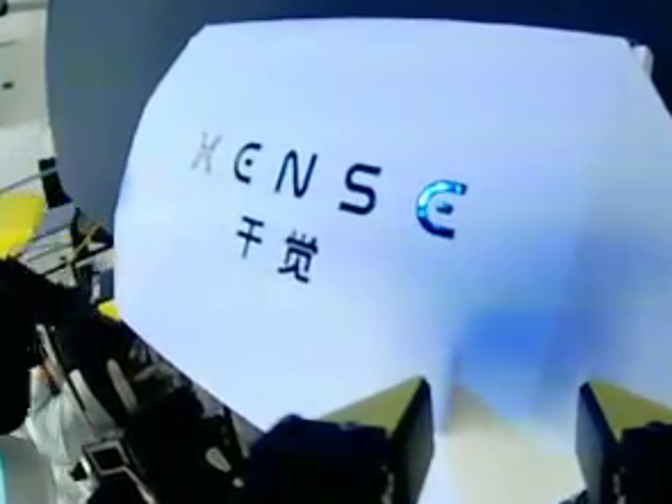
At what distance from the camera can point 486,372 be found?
0.362 ft

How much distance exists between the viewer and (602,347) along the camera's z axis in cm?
9.7

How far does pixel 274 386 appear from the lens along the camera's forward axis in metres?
0.153

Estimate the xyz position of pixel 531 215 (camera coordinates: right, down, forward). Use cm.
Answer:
(4.6, -0.8, 10.6)

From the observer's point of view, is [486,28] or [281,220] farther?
[281,220]

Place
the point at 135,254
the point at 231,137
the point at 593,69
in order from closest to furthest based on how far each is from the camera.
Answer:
the point at 593,69
the point at 231,137
the point at 135,254

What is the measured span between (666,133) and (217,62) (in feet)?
0.558

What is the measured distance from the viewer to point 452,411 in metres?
0.115

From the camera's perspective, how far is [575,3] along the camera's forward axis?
13.4 cm

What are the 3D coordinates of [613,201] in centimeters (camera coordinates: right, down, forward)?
(6.4, -1.1, 9.8)

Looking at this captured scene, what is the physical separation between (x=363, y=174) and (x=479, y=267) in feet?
0.141

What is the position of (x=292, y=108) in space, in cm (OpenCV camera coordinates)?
(-1.6, -4.6, 15.4)

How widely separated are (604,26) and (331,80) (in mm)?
96

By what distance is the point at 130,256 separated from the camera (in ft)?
0.700

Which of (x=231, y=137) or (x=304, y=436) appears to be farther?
(x=231, y=137)

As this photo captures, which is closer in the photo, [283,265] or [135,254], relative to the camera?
[283,265]

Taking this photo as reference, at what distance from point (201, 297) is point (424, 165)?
0.331 ft

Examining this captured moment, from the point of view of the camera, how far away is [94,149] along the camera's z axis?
46.4 centimetres

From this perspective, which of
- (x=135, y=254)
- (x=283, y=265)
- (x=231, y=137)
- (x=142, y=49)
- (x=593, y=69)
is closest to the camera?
(x=593, y=69)

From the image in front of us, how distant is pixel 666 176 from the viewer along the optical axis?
0.307 feet

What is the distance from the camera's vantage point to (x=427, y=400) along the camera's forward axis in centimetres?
10.4

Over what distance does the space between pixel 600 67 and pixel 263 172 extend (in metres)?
0.110

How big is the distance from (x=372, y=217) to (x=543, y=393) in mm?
64
